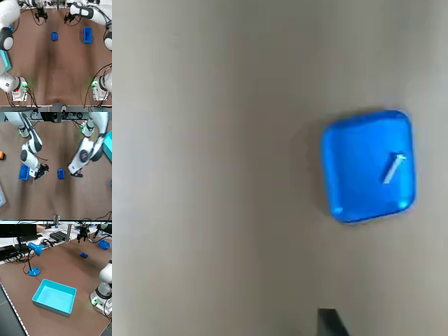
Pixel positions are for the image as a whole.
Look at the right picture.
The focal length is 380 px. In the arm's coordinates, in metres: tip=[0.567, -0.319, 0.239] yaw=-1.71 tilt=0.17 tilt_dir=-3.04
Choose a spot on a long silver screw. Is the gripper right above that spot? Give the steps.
Long silver screw: at (391, 169)
Spot straight below the gripper: (214, 173)
Gap right in the image ≈ 0.173 m
Gap up in the image ≈ 0.009 m
Image right, in the arm's axes = (cos(yaw), sin(yaw)) = (cos(-1.71), sin(-1.71)) = (-0.139, -0.990)
Image up, in the arm's axes = (-sin(yaw), cos(yaw)) = (0.990, -0.139)
Move = gap right · image right + gap up · image up = 0.173 · (-0.139, -0.990) + 0.009 · (0.990, -0.139) = (-0.015, -0.173) m
Target = tip + move = (0.567, -0.319) + (-0.015, -0.173) = (0.552, -0.492) m
Length of the move = √((-0.015)² + (-0.173)²) = 0.174 m
Lined up (within 0.02 m)? 0.174 ≥ 0.02, so no
